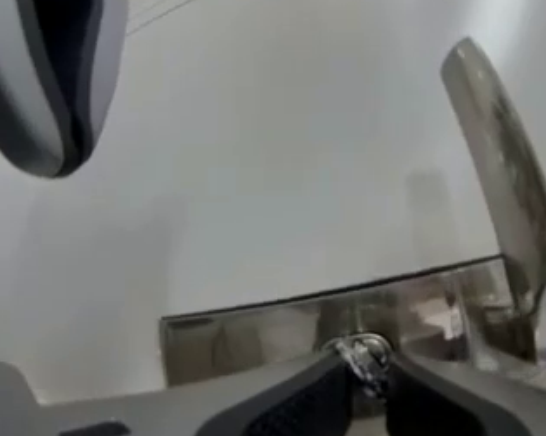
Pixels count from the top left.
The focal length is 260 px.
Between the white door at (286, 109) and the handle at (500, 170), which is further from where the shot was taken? As for the handle at (500, 170) and the white door at (286, 109), the farther away is the white door.
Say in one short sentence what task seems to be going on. The gripper seems to be working at the lock of a door.
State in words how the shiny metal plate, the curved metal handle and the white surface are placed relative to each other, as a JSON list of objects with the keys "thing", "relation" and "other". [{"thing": "shiny metal plate", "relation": "on", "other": "white surface"}, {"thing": "curved metal handle", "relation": "on", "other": "shiny metal plate"}]
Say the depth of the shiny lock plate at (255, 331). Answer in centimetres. From the lens, the shiny lock plate at (255, 331) is about 14.4 cm away.
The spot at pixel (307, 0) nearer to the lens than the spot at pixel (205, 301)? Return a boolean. False
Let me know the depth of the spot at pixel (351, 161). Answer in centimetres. Relative to the camera, the spot at pixel (351, 161) sits at a depth of 15.9 cm.
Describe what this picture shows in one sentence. A close-up of a white door with a shiny metal plate and a curved metal handle, with the grey and black parts of a gripper at the bottom and upper left.
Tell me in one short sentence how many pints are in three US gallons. Three US gallons contain 24 US pints.
